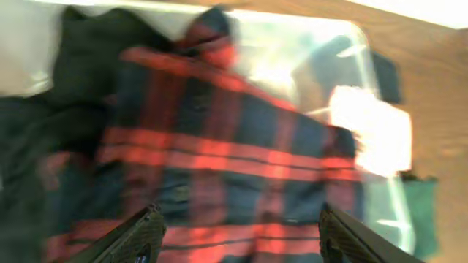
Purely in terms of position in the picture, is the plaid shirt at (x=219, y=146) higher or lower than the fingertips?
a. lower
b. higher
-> b
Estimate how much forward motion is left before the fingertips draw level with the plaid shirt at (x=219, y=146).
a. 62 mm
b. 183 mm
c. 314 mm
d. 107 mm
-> d
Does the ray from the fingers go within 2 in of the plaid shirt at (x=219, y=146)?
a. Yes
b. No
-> a
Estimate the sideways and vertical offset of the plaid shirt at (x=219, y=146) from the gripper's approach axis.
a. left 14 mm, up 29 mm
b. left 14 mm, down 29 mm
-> b
